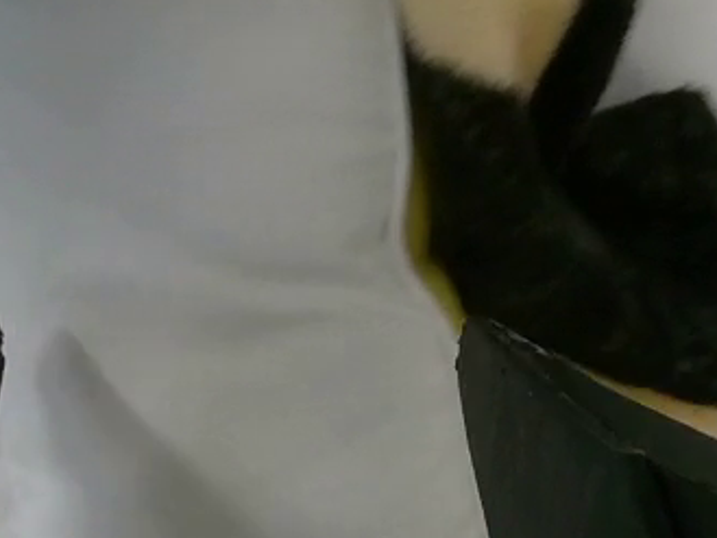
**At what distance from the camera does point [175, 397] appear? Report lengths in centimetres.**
16.5 cm

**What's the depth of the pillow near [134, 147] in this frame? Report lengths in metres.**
0.167 m

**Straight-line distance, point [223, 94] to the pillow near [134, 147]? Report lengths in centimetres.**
2.1 cm

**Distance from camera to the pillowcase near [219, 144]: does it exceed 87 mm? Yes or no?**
yes

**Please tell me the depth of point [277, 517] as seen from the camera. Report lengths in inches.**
6.5 in

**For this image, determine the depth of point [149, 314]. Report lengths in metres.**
0.165 m

